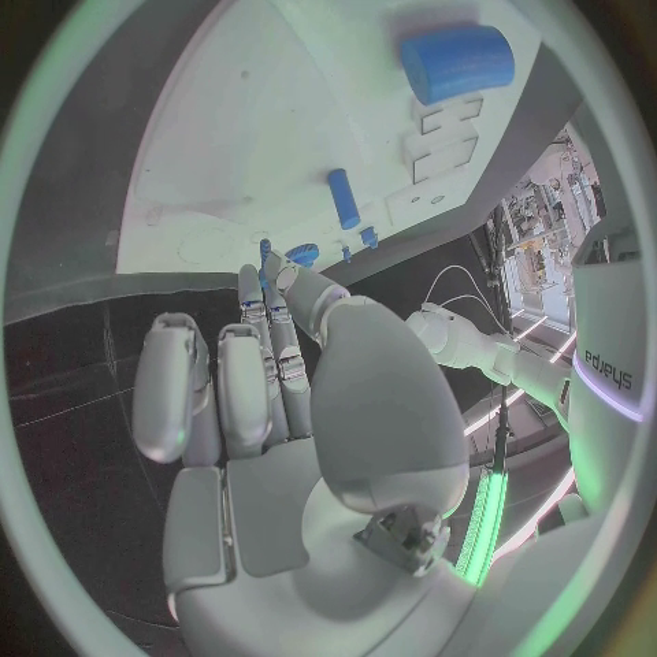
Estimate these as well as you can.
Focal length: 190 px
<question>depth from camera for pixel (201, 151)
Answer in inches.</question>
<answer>3.2 inches</answer>
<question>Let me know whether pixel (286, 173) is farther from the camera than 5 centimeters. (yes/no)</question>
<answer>yes</answer>
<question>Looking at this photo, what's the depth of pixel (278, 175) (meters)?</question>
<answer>0.129 meters</answer>
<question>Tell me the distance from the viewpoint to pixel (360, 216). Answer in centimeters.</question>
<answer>23.8 centimeters</answer>
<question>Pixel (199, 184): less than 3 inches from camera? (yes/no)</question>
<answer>no</answer>
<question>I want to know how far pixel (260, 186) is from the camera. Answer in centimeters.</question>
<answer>13.3 centimeters</answer>
